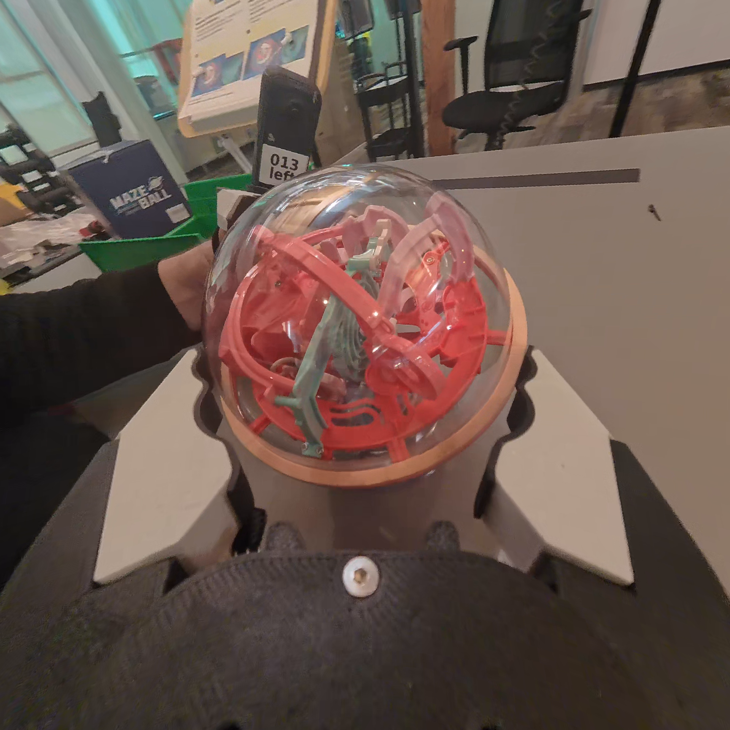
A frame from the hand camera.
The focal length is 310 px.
What's the camera depth reading for pixel (407,56)? A rough figure will do. Tell me briefly.

About 1.65 meters.

nearer the camera? pixel (520,326) or pixel (673,213)
Answer in a sentence.

The closer one is pixel (520,326).

What depth would a depth sensor at the camera report for pixel (148,318)? A rough figure will do. Tell me briefly.

Around 0.29 meters.

By what amount is pixel (533,240) deeper than pixel (62,612)? A rough figure will do. Tell me briefly.

By about 0.31 meters.

what depth is pixel (62,580) at
A rough figure will do. Answer in a sentence.

Pixel (62,580) sits about 0.05 meters away.

Estimate the real-world distance between pixel (407,56) and pixel (148,318). A rough figure will do. Answer in a sentence.

They're about 2.16 meters apart.

